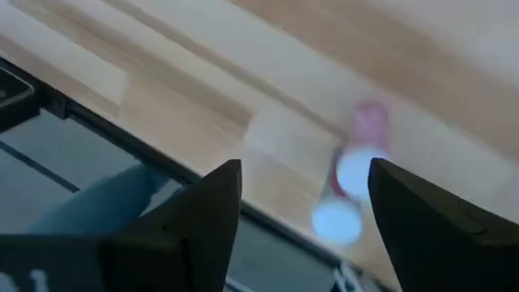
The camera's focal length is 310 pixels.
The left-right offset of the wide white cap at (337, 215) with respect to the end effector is 0.8 in to the right.
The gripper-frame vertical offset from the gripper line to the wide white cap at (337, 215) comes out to 1.8 in down.
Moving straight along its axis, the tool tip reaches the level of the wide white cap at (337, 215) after 1.5 in.
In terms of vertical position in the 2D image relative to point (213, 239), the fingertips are further up.
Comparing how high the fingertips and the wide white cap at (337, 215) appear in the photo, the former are higher.
